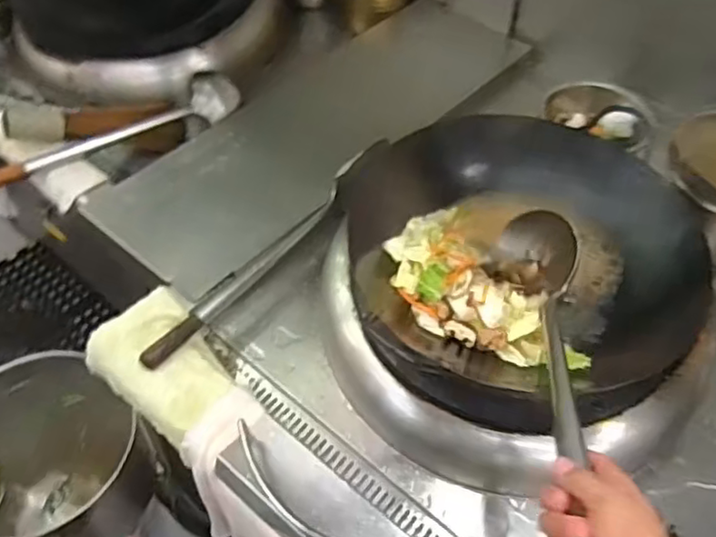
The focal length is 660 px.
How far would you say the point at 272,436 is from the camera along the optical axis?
788 mm

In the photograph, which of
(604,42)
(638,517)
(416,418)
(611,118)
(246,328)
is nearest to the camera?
(638,517)

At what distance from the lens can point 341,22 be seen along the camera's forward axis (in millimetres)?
1449

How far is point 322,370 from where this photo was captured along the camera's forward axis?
2.956ft

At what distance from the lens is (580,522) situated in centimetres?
46.4

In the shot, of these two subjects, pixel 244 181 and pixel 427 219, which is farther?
pixel 244 181

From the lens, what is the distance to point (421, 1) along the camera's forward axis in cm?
133.6

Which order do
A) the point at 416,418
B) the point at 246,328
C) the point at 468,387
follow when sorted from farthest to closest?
1. the point at 246,328
2. the point at 416,418
3. the point at 468,387

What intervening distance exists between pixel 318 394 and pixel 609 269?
42.1 cm

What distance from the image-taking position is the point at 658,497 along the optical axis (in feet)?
2.669

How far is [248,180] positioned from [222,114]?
339mm

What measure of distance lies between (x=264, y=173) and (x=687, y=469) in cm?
104.0

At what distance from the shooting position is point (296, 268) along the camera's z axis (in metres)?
1.007

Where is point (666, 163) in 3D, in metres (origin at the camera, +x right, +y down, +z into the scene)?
(0.458, -0.157, 0.969)

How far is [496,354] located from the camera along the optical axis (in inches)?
30.79

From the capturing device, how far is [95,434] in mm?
1081

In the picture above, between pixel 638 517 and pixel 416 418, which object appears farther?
pixel 416 418

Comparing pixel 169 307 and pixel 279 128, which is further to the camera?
pixel 279 128

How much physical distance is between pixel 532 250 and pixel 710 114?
0.349m

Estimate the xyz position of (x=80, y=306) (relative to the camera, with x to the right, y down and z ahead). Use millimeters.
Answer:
(-761, 105, 1808)

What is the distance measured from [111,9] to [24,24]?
164mm

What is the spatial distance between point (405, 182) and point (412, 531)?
1.461 ft

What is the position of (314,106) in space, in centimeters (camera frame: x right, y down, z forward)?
(-9.5, -35.7, 145.5)
